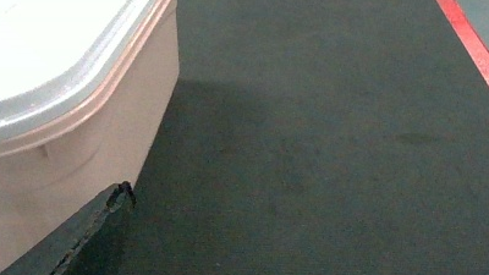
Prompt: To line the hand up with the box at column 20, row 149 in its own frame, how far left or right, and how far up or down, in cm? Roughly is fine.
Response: left 14 cm; down 8 cm

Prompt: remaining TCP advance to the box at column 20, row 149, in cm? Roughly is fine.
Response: 11 cm

